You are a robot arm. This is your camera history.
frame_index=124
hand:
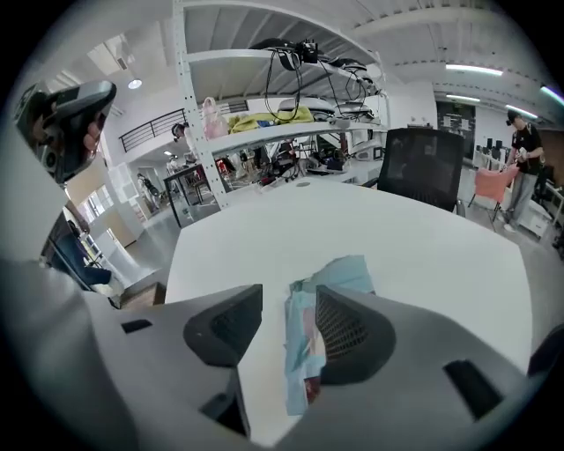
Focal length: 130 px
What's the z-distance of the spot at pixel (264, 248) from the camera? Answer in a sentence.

The estimated depth of the spot at pixel (264, 248) from the camera is 10.2 in.

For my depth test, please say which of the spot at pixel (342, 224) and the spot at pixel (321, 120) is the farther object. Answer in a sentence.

In this photo, of the spot at pixel (342, 224) and the spot at pixel (321, 120), the more distant one is the spot at pixel (321, 120).

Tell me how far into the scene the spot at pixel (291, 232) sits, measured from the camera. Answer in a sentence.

The estimated depth of the spot at pixel (291, 232) from the camera is 11.4 in.

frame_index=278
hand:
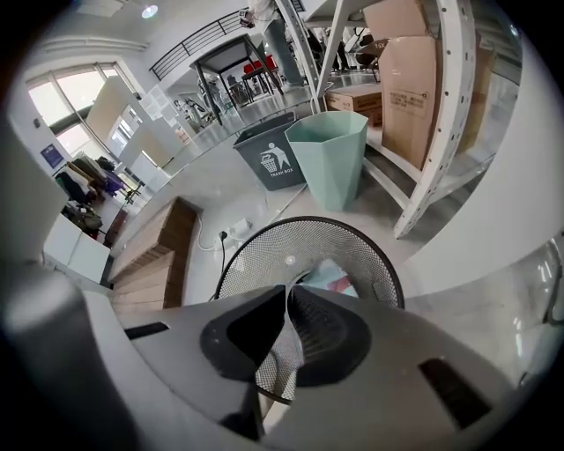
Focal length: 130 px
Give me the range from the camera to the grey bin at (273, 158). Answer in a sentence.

The distance from the camera to the grey bin at (273, 158) comes out to 20.0 in.

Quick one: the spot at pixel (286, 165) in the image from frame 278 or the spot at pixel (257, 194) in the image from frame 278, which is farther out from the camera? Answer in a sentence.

Checking the spot at pixel (257, 194) in the image from frame 278 against the spot at pixel (286, 165) in the image from frame 278, the farther from the camera turns out to be the spot at pixel (257, 194) in the image from frame 278.

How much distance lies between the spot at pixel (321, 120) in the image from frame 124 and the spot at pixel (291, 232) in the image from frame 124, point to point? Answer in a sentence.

The distance of the spot at pixel (321, 120) in the image from frame 124 from the spot at pixel (291, 232) in the image from frame 124 is about 34.9 in.

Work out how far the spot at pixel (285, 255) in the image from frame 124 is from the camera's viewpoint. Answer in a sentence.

From the lens, the spot at pixel (285, 255) in the image from frame 124 is about 9.2 in away.

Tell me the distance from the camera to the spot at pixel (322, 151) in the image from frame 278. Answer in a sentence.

Measured from the camera, the spot at pixel (322, 151) in the image from frame 278 is 10.5 in away.

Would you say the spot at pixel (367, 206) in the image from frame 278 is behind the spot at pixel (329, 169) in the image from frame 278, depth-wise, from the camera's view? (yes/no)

Yes

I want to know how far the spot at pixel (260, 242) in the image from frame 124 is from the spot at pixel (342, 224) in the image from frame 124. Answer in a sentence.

The spot at pixel (260, 242) in the image from frame 124 and the spot at pixel (342, 224) in the image from frame 124 are 7.1 in apart.

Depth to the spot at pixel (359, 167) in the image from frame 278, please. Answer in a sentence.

From the lens, the spot at pixel (359, 167) in the image from frame 278 is about 13.6 in away.

